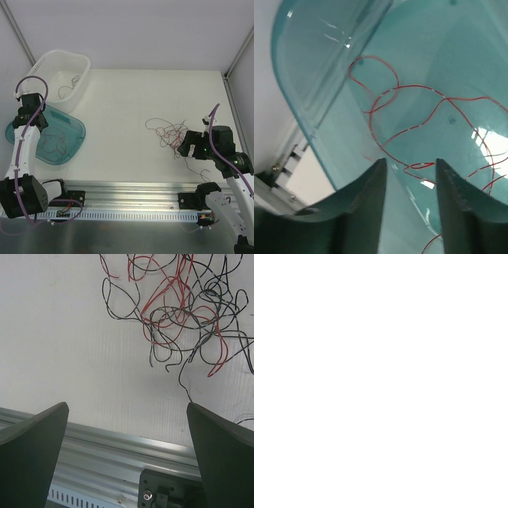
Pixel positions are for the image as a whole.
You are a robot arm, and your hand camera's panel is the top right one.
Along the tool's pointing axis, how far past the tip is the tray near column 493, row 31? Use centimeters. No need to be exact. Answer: 18
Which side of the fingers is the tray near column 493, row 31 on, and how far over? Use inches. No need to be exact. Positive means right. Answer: +4
